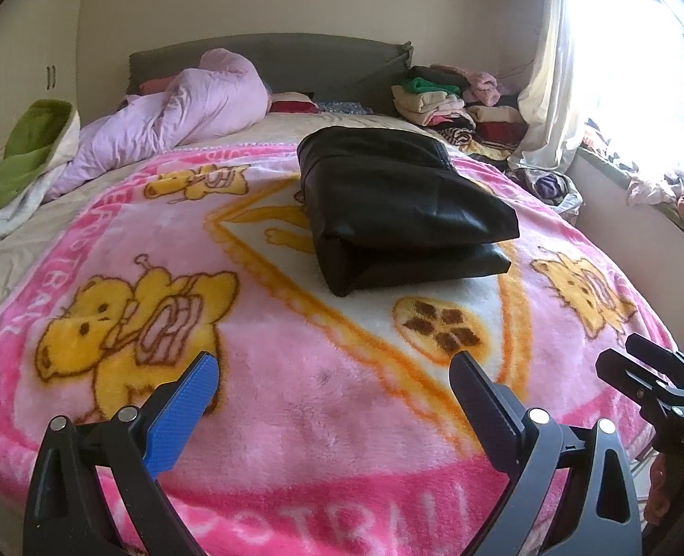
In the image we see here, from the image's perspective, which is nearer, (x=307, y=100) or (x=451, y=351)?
(x=451, y=351)

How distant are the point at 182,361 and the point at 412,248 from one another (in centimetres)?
21.3

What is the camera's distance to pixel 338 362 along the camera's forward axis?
199 millimetres

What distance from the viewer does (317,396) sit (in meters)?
0.177

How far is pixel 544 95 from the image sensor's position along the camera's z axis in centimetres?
126.8

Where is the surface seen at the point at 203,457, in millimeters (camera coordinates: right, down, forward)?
(-83, 110, 134)

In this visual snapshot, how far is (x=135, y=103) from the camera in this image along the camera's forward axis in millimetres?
660

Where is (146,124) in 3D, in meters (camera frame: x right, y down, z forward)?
(-0.608, -0.482, 0.643)

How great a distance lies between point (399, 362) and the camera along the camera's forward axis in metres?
0.204

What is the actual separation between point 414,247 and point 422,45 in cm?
246.6

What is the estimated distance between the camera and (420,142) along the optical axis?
0.375 metres

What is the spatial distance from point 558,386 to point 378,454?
180 millimetres

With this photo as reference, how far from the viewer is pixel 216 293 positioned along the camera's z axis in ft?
0.809

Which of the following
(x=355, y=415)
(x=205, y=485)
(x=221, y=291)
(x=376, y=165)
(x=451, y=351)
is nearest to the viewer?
(x=205, y=485)

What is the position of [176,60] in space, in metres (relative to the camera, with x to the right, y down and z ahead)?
(-1.194, -1.601, 1.364)

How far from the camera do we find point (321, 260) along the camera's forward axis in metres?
0.263

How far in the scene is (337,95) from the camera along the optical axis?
5.703 ft

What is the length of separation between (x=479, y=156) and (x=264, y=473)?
6.197ft

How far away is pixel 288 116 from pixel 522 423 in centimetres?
160.2

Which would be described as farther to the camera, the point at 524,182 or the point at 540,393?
the point at 524,182

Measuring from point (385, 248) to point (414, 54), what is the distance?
242.0 centimetres

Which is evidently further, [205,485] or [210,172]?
[210,172]

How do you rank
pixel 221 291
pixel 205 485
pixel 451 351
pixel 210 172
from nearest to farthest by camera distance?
1. pixel 205 485
2. pixel 451 351
3. pixel 221 291
4. pixel 210 172
